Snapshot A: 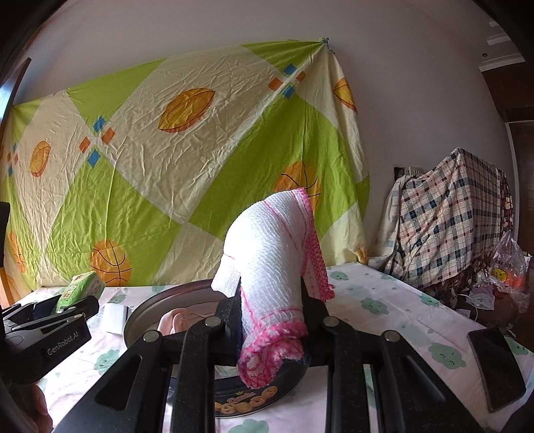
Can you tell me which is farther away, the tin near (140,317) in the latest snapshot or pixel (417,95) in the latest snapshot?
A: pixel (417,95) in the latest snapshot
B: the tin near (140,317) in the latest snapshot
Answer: A: pixel (417,95) in the latest snapshot
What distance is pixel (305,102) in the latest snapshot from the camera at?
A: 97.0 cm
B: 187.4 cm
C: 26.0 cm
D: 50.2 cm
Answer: D: 50.2 cm
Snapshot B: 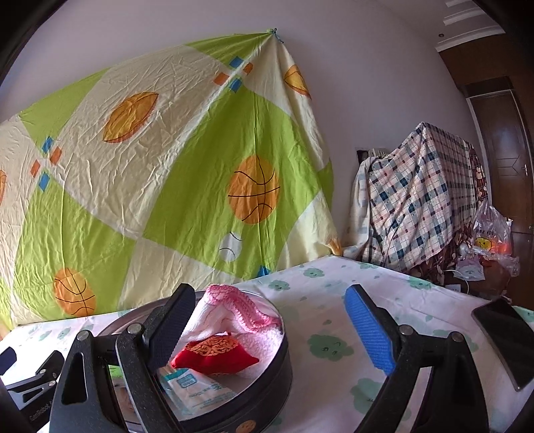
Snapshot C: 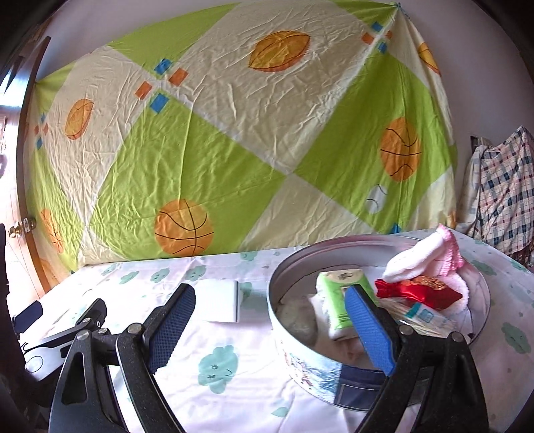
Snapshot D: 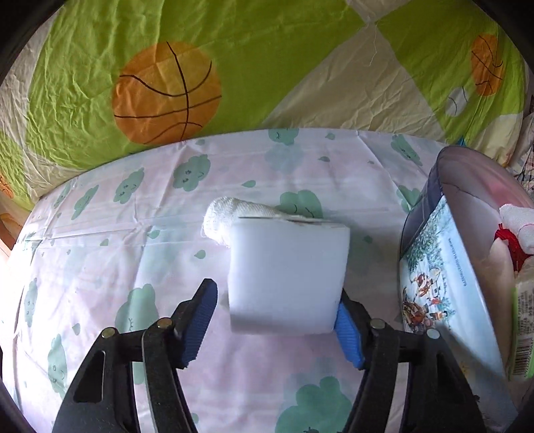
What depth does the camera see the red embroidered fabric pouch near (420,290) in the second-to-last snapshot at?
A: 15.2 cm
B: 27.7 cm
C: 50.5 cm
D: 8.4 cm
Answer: A: 15.2 cm
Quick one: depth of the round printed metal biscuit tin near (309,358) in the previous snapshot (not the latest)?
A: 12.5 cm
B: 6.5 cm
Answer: A: 12.5 cm
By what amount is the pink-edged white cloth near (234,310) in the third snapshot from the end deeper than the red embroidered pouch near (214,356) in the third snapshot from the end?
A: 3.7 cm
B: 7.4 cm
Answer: A: 3.7 cm
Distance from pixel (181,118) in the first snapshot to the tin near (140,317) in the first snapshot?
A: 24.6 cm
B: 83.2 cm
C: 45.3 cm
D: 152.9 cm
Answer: C: 45.3 cm
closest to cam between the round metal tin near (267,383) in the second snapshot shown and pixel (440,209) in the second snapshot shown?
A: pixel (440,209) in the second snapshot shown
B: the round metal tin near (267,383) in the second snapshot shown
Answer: B: the round metal tin near (267,383) in the second snapshot shown
